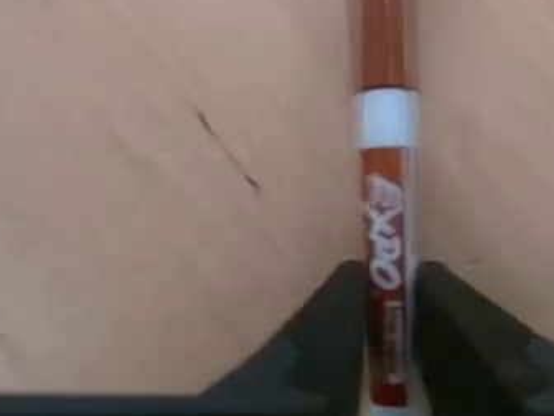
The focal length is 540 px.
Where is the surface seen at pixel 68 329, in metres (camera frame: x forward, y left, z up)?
(0.103, 0.037, -0.022)

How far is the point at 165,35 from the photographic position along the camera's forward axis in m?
0.10

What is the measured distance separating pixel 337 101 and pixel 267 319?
0.132 ft

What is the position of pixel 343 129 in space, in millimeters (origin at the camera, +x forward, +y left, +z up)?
(94, -12, 14)

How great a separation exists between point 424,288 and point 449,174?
20 mm

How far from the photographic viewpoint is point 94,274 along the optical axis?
10.2 cm

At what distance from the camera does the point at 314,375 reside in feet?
0.21

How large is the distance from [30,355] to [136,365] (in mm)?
20

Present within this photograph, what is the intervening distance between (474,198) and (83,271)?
71 mm

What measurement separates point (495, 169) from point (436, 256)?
0.02 m

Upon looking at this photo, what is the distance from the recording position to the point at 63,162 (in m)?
0.10

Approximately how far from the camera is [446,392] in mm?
83

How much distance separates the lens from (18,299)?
105 millimetres

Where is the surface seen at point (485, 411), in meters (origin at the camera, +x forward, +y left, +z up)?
(0.066, -0.027, -0.026)

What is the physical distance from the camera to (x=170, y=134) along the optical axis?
0.10m

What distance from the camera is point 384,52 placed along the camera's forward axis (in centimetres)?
9.0

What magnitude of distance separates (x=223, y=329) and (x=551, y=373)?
0.183 ft

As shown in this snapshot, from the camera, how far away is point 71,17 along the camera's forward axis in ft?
0.34
